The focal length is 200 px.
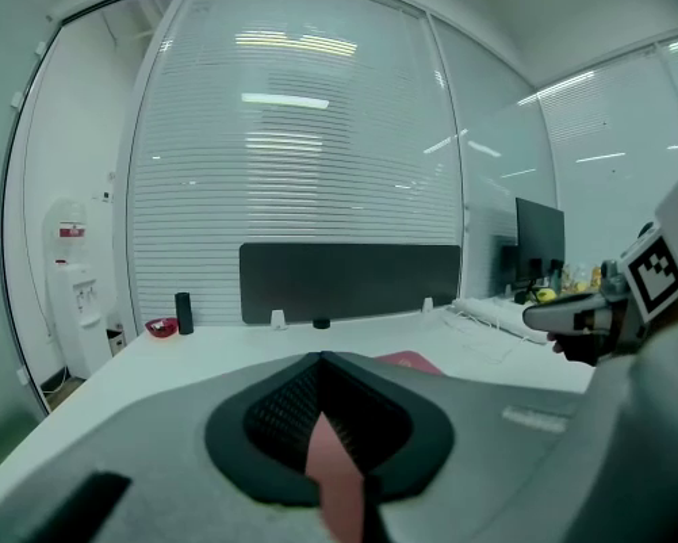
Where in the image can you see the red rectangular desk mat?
[339,489]

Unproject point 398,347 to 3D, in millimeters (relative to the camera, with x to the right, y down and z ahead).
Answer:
(152, 192, 506)

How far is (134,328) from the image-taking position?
1.522 feet

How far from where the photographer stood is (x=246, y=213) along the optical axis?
53.6 centimetres

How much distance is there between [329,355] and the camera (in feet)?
0.358

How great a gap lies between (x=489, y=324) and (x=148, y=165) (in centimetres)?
118.4

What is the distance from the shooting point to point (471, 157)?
0.769 meters

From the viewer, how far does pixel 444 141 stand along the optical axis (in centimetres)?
71.2

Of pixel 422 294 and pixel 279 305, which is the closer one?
pixel 279 305

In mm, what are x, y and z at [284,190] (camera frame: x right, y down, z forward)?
(-157, -240, 558)

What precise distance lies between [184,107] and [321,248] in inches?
24.84

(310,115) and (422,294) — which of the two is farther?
(422,294)

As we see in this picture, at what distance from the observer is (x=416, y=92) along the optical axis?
64.4 centimetres

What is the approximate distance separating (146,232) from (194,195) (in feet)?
0.622

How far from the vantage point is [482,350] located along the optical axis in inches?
18.41

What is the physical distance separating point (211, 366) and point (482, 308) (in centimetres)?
82.5

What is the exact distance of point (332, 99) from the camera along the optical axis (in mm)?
553
